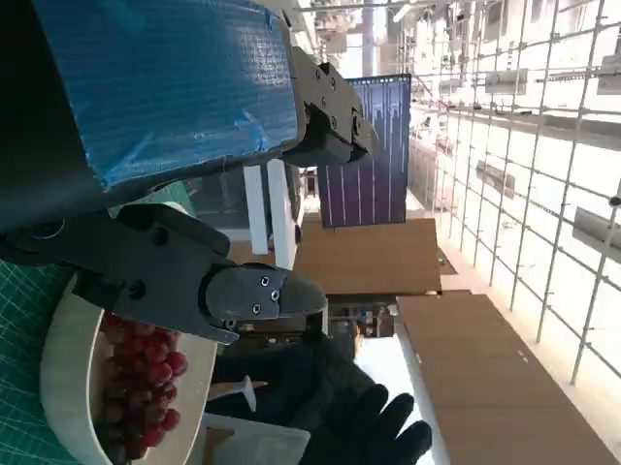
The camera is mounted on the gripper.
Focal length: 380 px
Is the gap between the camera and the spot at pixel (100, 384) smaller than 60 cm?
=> Yep
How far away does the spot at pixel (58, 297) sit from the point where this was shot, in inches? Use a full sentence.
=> The spot at pixel (58, 297) appears at a camera distance of 11 in.
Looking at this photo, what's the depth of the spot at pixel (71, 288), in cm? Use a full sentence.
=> From the lens, the spot at pixel (71, 288) is about 28 cm away.
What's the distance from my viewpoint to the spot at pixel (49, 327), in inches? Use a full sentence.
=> The camera is separated from the spot at pixel (49, 327) by 10 in.
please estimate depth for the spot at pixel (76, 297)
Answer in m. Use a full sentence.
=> In this image, the depth of the spot at pixel (76, 297) is roughly 0.27 m.
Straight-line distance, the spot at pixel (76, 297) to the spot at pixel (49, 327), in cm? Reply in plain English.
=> Straight-line distance, the spot at pixel (76, 297) to the spot at pixel (49, 327): 3 cm.
